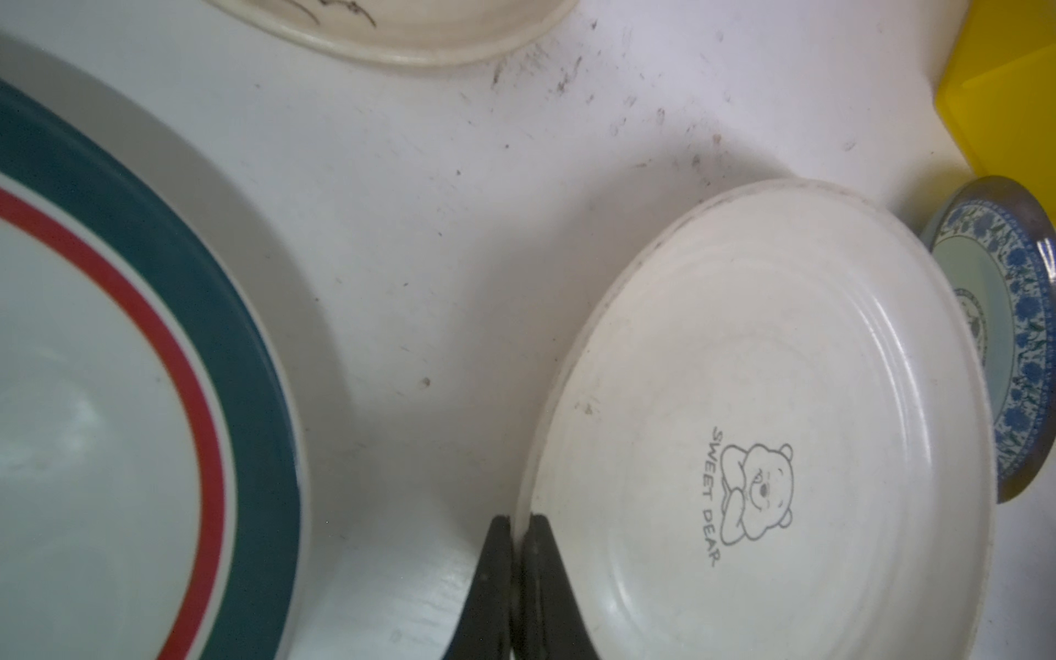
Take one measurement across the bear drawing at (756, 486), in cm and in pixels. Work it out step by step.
Actual span: about 3.4 cm
Opposite edges: (756, 444), (756, 539)
Span in the image = 539 - 444 = 95 px
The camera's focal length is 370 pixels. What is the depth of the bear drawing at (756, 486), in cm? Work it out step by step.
Distance = focal length * actual span / span in the image = 370 * 3.4 / 95 = 13.2 cm
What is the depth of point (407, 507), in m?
0.104
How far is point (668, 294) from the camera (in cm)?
12.4
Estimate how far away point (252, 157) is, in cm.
9.1
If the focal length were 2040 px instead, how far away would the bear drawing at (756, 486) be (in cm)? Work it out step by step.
Distance = focal length * actual span / span in the image = 2040 * 3.4 / 95 = 73.0 cm
